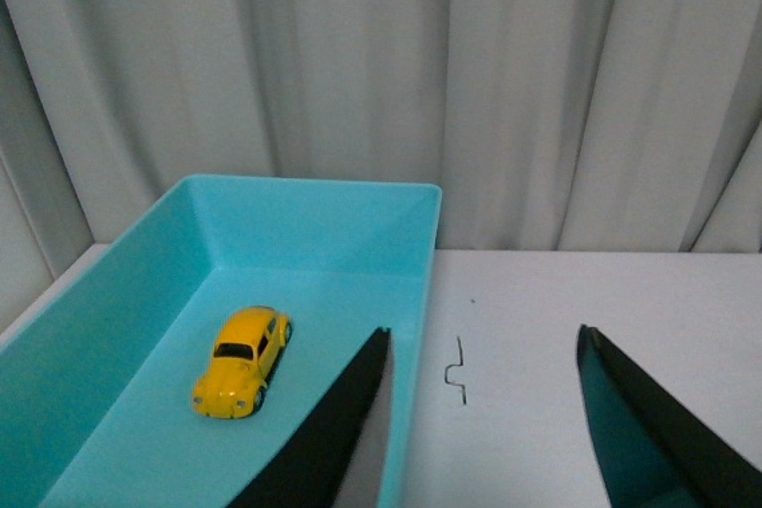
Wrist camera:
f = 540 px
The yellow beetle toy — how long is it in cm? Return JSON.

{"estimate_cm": 8.6}

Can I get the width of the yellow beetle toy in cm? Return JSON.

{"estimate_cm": 4.5}

